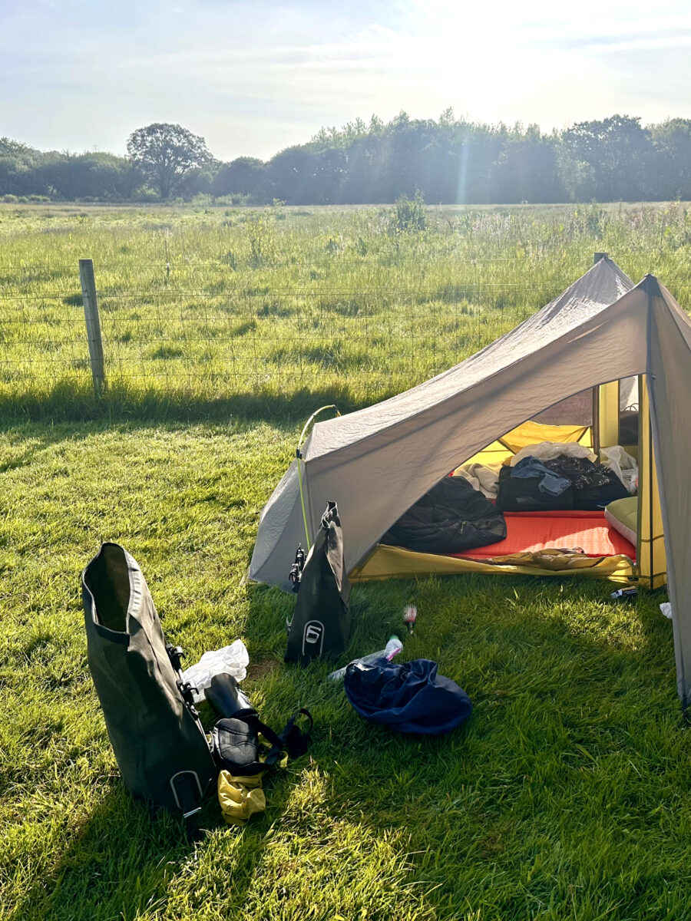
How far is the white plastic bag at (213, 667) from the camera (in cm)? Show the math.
Opposite edges: (183, 681), (247, 650)
True span ≈ 26.7 cm
Apparent span = √((247 - 183)² + (681 - 650)²) = 71 px
Focal length ≈ 760 px
Distance = focal length × true span / apparent span = 760 × 26.7 / 71 = 285.8 cm
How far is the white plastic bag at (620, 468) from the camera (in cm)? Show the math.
Opposite edges: (600, 449), (637, 487)
True span ≈ 32.5 cm
Apparent span = √((637 - 600)² + (487 - 449)²) = 53 px
Distance = focal length × true span / apparent span = 760 × 32.5 / 53 = 466.0 cm
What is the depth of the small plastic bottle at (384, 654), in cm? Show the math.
Opposite edges: (332, 681), (401, 641)
True span ≈ 30.5 cm
Apparent span = √((401 - 332)² + (681 - 641)²) = 80 px
Distance = focal length × true span / apparent span = 760 × 30.5 / 80 = 289.8 cm
